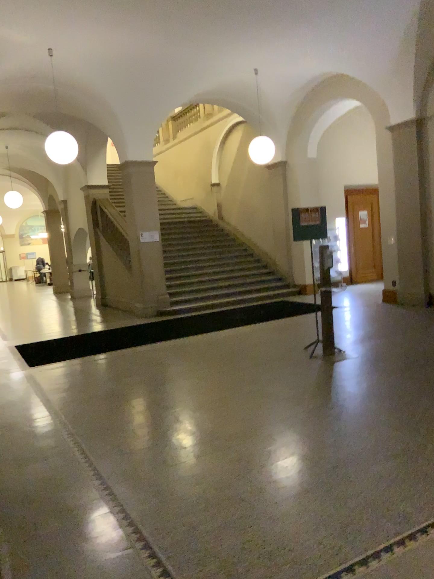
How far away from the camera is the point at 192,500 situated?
2795mm

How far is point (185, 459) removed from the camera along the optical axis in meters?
3.33

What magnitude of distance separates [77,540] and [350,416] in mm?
2273

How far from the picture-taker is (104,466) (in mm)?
3312

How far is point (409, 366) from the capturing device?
4.94 m

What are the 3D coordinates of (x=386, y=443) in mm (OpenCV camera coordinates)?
(1182, 1109, 3344)

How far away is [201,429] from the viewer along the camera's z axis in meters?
3.83

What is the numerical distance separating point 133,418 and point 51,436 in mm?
673

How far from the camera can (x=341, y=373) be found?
16.2ft

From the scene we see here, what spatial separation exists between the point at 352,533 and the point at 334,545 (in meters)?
0.13

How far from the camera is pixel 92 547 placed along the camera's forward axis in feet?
7.96

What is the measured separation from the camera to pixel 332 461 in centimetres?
313

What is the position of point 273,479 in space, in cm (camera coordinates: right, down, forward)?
(35, 120, 296)

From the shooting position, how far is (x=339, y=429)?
3.62m

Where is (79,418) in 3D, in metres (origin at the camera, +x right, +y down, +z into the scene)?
(-1.21, 1.20, 4.28)
